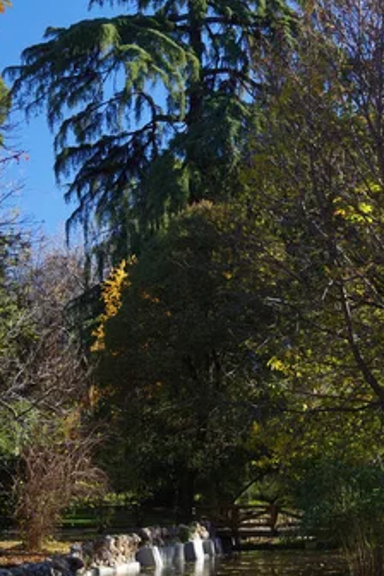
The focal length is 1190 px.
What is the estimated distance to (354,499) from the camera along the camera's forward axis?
1617cm

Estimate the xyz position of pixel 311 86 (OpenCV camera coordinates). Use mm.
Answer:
(1423, -2406, 14245)

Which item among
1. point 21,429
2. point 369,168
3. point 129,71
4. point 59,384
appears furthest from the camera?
point 129,71

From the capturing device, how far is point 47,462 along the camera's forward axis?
2296cm

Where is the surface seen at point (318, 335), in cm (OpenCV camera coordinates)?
(167, 62, 1572)

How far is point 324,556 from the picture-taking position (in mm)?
23595

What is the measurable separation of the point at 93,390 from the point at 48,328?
5.10 metres

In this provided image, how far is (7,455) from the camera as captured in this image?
2253 cm

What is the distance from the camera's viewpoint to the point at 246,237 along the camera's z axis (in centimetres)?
1568

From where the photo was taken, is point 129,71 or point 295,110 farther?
point 129,71

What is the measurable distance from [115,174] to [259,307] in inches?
413

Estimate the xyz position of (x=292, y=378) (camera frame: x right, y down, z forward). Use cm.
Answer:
(141, 126, 1665)

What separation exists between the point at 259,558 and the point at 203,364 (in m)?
4.80

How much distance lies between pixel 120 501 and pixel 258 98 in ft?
60.2

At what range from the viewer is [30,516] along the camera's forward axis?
22682 mm

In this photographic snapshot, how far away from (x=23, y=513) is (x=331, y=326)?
978 centimetres

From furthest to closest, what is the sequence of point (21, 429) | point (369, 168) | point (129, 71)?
point (129, 71) > point (21, 429) > point (369, 168)

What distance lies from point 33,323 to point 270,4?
13622 mm

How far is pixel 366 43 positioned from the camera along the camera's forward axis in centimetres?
1368

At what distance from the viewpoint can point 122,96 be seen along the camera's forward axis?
97.5 feet

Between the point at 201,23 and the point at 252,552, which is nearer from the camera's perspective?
the point at 252,552

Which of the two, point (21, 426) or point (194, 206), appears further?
point (194, 206)

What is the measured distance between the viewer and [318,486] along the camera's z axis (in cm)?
1756
